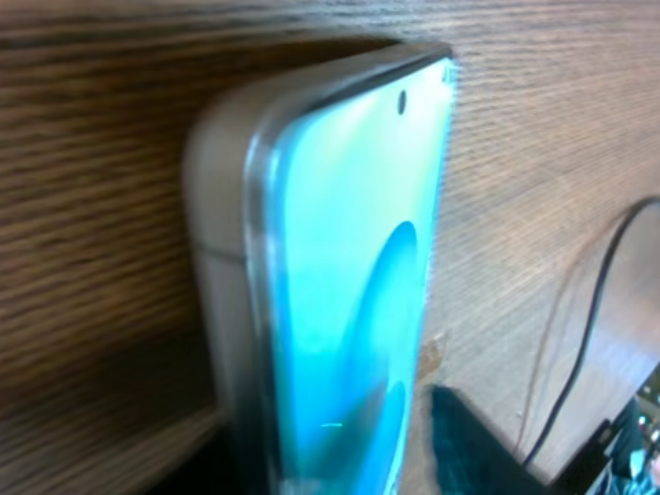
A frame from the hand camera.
<question>in gripper-cam coordinates, is the phone seen at 296,362 an up move or a down move?</question>
<answer>In the wrist camera image, pointing straight at the phone seen at 296,362 requires the gripper to move up.</answer>
<question>How far should the hand move laterally to line up with the phone seen at 296,362?</question>
<answer>To line the gripper up with the phone seen at 296,362, it needs to move 0.009 metres to the left.</answer>
<question>i need the depth for the phone seen at 296,362</question>
<answer>The distance from the camera to the phone seen at 296,362 is 0.067 metres.</answer>
